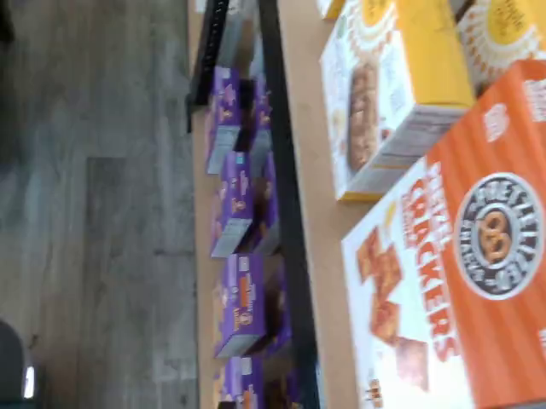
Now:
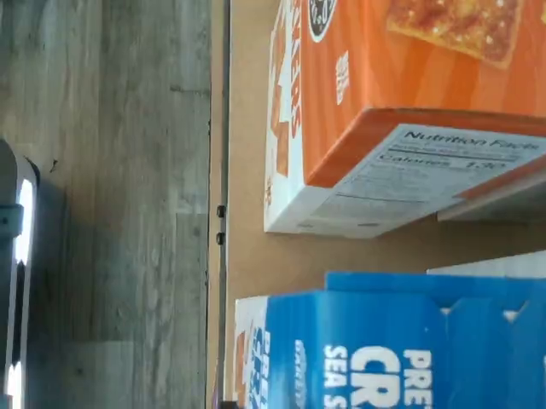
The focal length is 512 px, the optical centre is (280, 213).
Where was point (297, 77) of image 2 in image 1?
[442, 310]
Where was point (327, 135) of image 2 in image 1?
[532, 382]
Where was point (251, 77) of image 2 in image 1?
[330, 281]
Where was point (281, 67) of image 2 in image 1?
[390, 286]
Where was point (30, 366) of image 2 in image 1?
out of view
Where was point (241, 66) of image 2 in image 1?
[320, 272]
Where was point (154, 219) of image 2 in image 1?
[139, 390]
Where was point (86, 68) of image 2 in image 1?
[69, 238]
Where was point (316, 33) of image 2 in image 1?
[486, 291]
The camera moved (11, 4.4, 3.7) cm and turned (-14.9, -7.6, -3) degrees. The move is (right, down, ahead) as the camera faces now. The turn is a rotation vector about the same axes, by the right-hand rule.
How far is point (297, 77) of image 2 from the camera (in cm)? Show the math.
Same point in image 1: (442, 310)
Lens distortion: small
With the camera's turn undone = (442, 310) rotated by (14.9, 7.6, 3) degrees = (515, 187)
Disparity in x = 515 − 297 = 218 px
Pixels from centre = 515 − 280 = 235 px
Depth = (focal length × move right − pixels from centre × move ahead) ÷ disparity = (512 × 11 − 235 × 3.7) ÷ 218 = (5632 − 869.5) ÷ 218 = 4762.5 ÷ 218 = 21.8 cm
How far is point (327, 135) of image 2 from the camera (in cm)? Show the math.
Same point in image 1: (532, 382)
Lens distortion: small
With the camera's turn undone = (532, 382) rotated by (14.9, 7.6, 3) degrees = (600, 265)
Disparity in x = 600 − 327 = 273 px
Pixels from centre = 600 − 280 = 320 px
Depth = (focal length × move right − pixels from centre × move ahead) ÷ disparity = (512 × 11 − 320 × 3.7) ÷ 273 = (5632 − 1184) ÷ 273 = 4448 ÷ 273 = 16.3 cm
